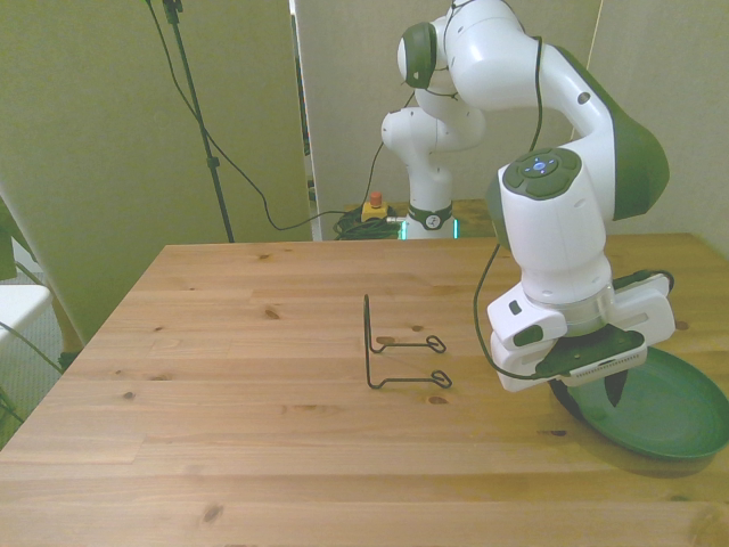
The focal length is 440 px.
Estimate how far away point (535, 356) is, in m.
0.499
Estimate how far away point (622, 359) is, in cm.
51.2
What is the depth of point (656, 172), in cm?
43.6
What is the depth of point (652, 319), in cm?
47.5
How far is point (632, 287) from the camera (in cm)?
47.0
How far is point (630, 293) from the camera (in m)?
0.471
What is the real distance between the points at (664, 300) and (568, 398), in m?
0.161
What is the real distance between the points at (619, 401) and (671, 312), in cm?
14.1
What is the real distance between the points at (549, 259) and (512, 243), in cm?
4.2
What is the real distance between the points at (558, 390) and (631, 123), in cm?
30.7
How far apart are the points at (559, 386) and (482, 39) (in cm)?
44.8
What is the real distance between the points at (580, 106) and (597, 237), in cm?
19.8
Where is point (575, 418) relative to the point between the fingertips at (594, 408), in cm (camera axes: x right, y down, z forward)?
-2.7, 1.1, -0.8
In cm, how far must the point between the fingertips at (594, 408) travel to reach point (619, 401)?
3.3
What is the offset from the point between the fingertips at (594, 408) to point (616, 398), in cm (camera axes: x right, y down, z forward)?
1.5, -2.0, -2.4
